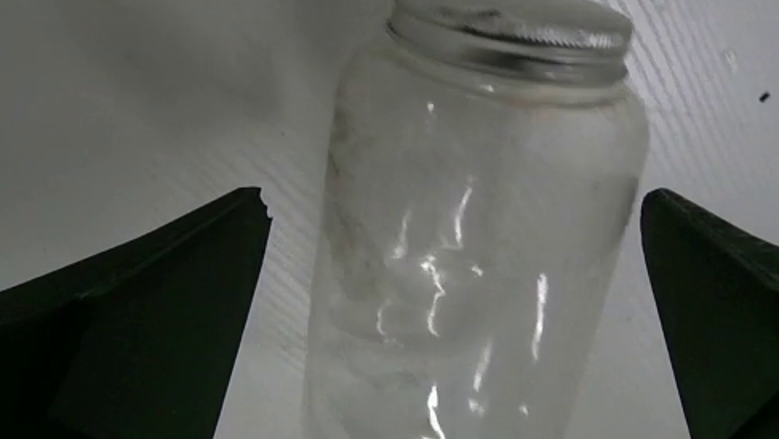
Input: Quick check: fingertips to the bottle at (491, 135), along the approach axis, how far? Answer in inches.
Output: 1.1 inches.
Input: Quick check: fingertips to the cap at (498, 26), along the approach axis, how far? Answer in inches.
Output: 1.5 inches.
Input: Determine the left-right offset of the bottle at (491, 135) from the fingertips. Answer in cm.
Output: Right: 1.0 centimeters.
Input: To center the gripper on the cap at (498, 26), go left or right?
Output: Right.
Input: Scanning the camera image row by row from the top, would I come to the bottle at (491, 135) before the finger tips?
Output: Yes.
